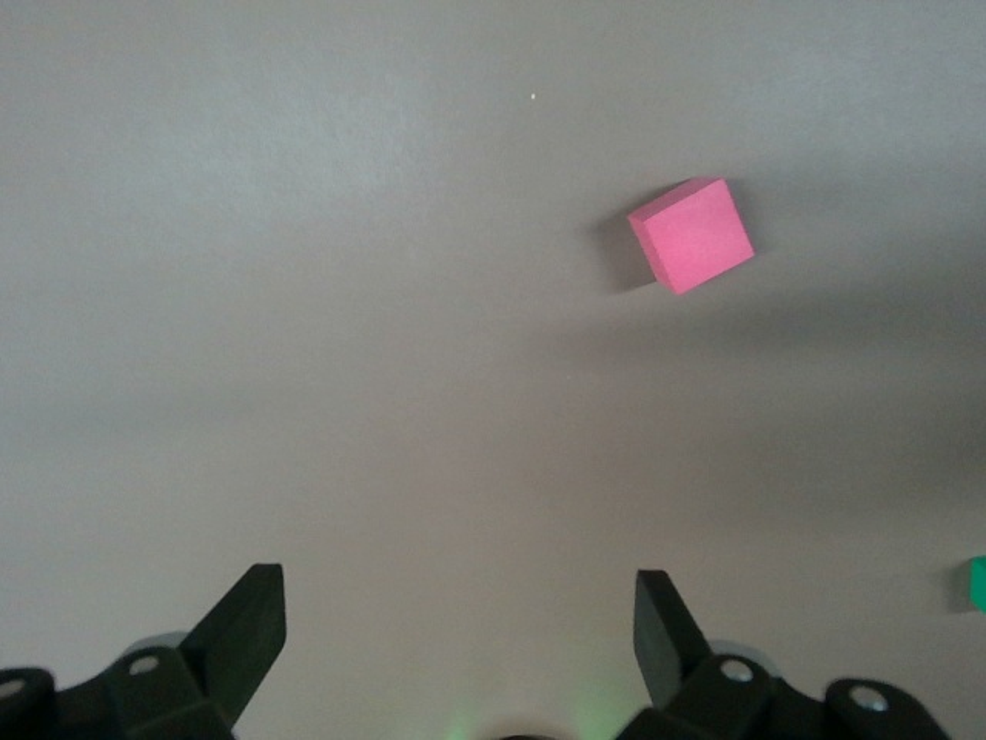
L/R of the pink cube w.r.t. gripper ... Right
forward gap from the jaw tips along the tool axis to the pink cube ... 26 centimeters
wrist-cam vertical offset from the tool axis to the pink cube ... Up by 14 centimeters
